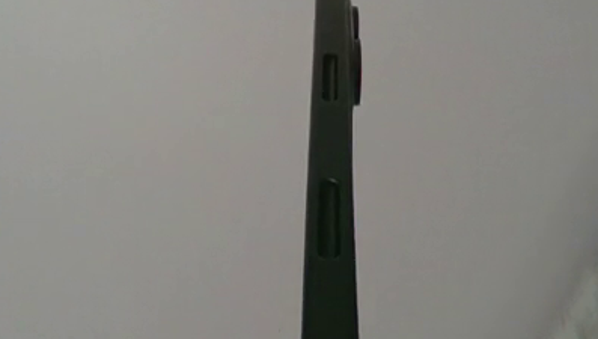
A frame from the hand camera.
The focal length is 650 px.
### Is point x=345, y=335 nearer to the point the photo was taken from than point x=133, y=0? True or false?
True

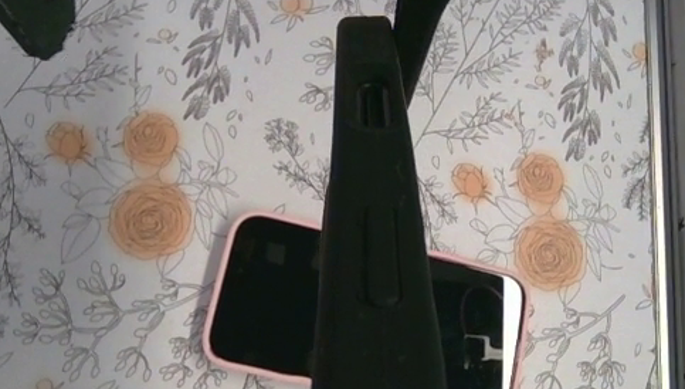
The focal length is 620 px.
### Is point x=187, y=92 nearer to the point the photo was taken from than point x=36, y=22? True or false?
False

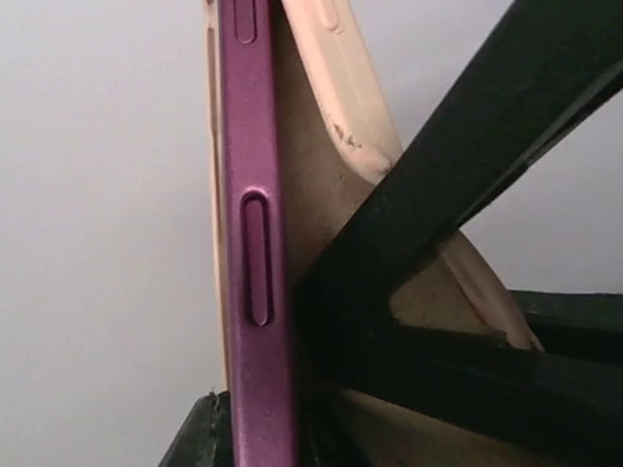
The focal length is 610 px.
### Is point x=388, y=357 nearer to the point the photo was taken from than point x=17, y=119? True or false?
True

